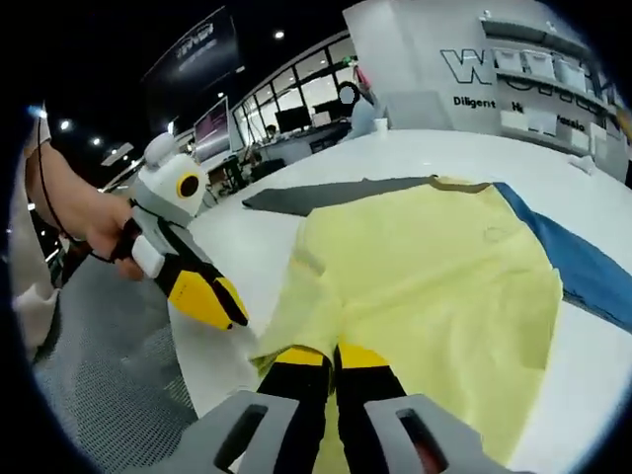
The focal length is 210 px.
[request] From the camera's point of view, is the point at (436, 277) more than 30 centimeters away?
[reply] no
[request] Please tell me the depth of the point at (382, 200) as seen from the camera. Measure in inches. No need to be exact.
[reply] roughly 12 inches
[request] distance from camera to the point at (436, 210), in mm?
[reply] roughly 243 millimeters
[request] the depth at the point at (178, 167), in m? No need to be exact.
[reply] roughly 0.15 meters
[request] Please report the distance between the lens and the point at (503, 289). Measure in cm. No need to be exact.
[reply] roughly 12 centimeters
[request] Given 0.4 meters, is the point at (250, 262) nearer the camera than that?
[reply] yes
